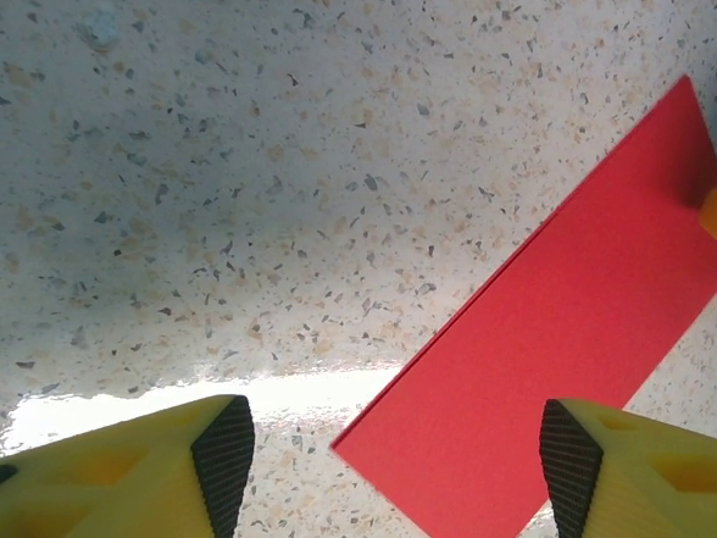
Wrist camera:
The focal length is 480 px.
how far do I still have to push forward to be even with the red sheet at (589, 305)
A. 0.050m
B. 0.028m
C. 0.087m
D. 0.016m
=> C
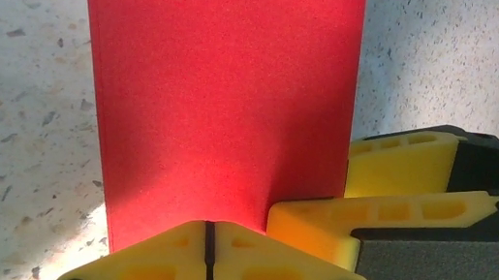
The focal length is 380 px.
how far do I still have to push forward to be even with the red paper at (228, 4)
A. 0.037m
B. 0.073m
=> A
